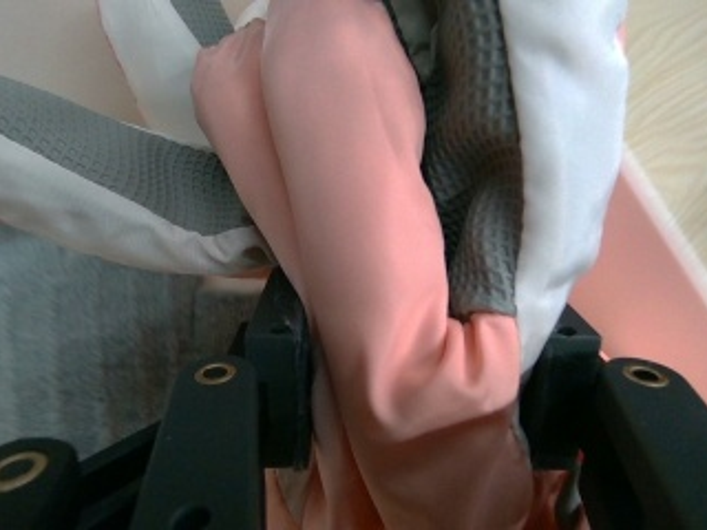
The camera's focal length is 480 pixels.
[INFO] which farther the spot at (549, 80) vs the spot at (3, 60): The spot at (3, 60)
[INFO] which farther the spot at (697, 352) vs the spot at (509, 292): The spot at (697, 352)
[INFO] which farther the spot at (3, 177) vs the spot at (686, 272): The spot at (686, 272)
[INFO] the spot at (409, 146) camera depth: 7.2 centimetres
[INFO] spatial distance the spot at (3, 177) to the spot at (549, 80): 8.8 centimetres
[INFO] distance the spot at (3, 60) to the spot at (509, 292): 24.2 centimetres
